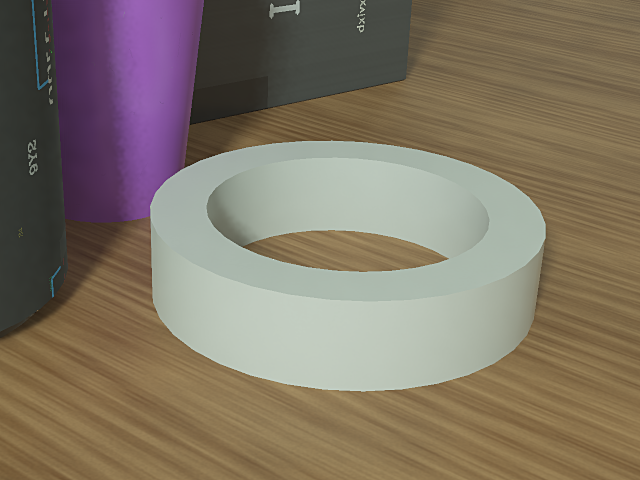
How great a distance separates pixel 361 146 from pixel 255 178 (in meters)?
0.038

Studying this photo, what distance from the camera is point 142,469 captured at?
227 mm

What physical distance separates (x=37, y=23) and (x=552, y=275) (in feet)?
0.524

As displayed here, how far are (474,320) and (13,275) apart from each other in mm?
111

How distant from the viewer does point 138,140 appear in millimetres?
327

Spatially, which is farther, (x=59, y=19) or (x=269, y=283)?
(x=59, y=19)

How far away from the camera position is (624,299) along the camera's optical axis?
0.306 meters

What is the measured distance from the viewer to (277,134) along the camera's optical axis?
0.417 metres

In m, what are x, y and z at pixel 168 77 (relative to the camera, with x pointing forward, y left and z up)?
(0.323, 0.045, 0.048)

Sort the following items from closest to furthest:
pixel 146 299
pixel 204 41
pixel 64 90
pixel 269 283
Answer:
pixel 269 283
pixel 146 299
pixel 64 90
pixel 204 41

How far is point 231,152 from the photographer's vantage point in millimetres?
330

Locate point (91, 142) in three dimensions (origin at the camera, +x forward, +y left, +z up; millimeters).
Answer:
(323, 67, 29)

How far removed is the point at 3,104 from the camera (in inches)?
9.65

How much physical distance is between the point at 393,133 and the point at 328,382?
18.5 centimetres

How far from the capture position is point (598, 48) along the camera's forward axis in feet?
1.816

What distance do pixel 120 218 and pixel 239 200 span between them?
1.70 inches

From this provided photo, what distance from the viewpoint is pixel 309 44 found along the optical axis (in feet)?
1.460

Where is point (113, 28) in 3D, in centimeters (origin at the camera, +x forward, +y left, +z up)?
(30.5, 5.8, 5.9)

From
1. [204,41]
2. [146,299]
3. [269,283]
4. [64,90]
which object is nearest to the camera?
[269,283]

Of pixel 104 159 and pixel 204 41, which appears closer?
pixel 104 159

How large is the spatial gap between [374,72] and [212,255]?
8.96 inches

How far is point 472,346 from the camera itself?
26.3 centimetres
